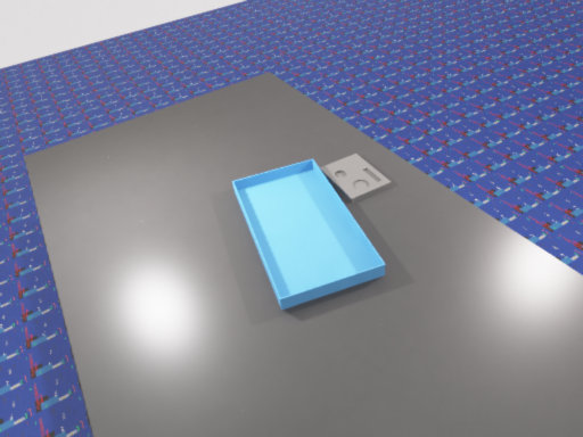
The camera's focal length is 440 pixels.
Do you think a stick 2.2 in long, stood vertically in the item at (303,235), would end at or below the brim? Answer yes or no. no
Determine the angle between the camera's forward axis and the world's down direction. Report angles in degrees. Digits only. 48
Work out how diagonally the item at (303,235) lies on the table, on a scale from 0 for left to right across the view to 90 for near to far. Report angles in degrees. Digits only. 71
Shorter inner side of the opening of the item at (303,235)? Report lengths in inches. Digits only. 8.3
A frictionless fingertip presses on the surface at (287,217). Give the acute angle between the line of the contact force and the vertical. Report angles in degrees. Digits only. 0
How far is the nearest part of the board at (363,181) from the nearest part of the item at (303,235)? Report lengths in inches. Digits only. 0.4
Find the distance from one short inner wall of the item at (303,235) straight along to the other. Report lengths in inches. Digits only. 15.4
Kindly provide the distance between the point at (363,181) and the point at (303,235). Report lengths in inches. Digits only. 9.0
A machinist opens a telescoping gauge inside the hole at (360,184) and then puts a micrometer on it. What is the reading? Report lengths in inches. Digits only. 1.6
